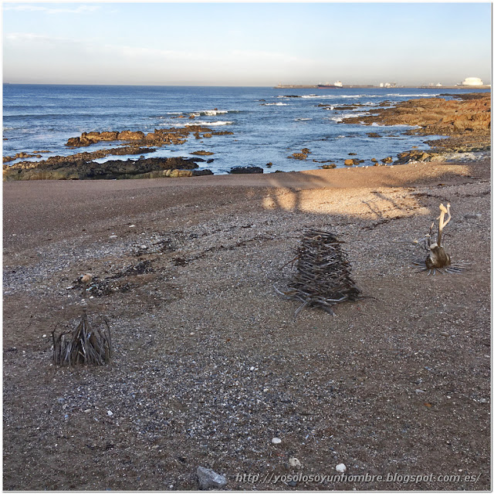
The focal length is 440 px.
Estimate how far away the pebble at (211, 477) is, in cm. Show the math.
Opposite edges: (197, 479), (226, 479)
True span: about 23.6 cm
Span in pixels = 226 - 197 = 29 px
Distance from the camera = focal length * true span / span in pixels = 440 * 23.6 / 29 = 358.1 cm
